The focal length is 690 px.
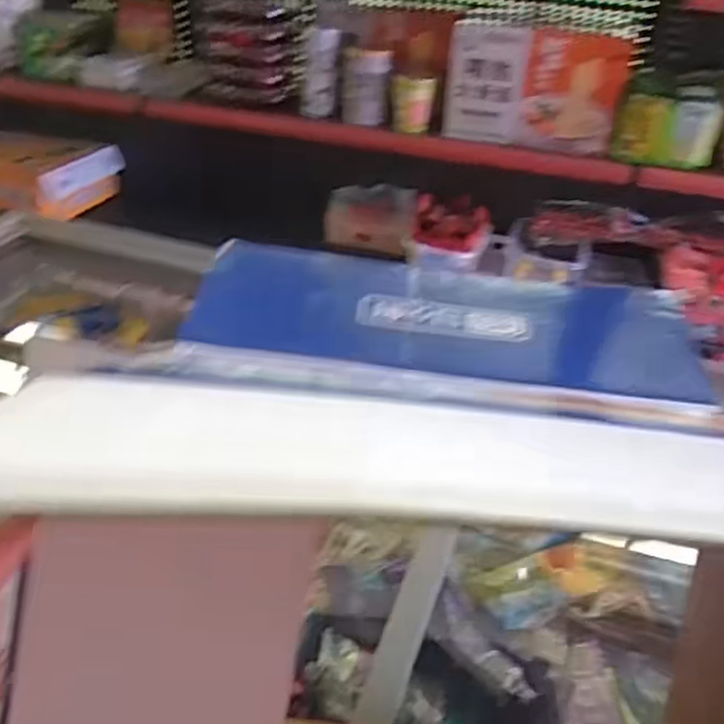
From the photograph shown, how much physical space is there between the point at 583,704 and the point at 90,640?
0.468 m

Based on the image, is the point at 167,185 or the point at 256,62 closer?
the point at 256,62

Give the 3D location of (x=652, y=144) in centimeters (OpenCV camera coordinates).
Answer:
(62.2, -46.6, 147.9)

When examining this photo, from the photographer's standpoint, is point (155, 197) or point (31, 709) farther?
point (155, 197)

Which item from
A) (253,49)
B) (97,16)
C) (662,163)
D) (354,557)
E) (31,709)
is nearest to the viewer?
(31,709)

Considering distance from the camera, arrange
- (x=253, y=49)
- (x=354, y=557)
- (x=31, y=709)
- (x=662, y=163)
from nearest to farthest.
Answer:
(x=31, y=709)
(x=354, y=557)
(x=662, y=163)
(x=253, y=49)

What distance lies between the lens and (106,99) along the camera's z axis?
75.20 inches

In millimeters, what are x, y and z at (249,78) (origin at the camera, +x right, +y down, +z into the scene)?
(-290, -732, 1786)

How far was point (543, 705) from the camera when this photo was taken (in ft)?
1.996

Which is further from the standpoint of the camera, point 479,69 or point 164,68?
point 164,68

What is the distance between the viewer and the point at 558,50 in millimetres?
1517

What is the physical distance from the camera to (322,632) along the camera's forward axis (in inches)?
26.64

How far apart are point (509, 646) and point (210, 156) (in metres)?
2.074

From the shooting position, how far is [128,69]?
1.797 metres

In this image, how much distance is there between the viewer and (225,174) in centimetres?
240.6

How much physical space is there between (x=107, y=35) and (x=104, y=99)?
197 millimetres

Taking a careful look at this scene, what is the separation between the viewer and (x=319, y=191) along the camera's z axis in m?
2.109

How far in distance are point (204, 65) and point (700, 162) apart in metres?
1.238

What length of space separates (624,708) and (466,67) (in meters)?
1.321

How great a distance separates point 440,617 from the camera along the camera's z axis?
2.183ft

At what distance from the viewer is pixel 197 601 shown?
389 millimetres

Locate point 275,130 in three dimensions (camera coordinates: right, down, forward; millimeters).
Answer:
(-222, -594, 1773)

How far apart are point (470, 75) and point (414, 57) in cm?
20.5
